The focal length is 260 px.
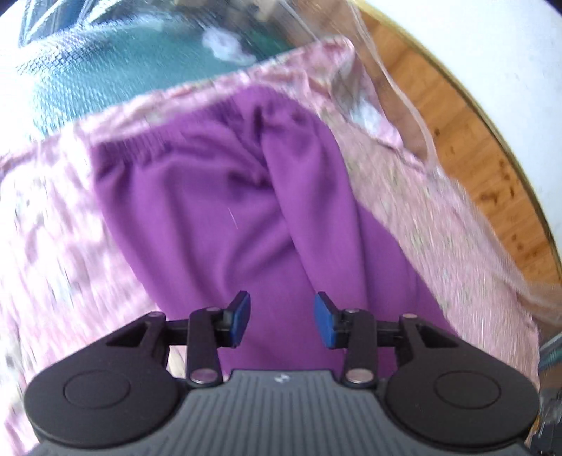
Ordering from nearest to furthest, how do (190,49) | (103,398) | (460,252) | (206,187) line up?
(103,398) < (206,187) < (190,49) < (460,252)

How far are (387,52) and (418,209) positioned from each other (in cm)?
34.1

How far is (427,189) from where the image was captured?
0.52 m

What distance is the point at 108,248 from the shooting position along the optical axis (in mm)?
174

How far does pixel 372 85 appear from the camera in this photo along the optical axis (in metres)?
0.46

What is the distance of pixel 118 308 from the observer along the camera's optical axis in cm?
16.1

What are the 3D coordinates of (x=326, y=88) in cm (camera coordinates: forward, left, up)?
(44.3, -8.3, 28.9)

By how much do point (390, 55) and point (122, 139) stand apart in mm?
526

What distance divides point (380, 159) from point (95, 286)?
1.592 feet

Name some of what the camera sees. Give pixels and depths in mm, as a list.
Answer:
- wooden floor [467,140]: 462 mm
- purple garment [225,196]: 238 mm

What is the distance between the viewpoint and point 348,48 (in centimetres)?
37.2

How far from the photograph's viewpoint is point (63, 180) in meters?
0.17

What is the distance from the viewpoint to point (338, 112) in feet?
1.51

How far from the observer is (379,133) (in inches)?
19.36

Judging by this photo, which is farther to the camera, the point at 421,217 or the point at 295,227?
the point at 421,217

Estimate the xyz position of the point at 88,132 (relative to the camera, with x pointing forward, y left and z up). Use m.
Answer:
(0.197, 0.199, 0.108)

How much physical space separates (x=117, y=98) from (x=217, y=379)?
339 mm

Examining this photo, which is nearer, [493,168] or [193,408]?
[193,408]
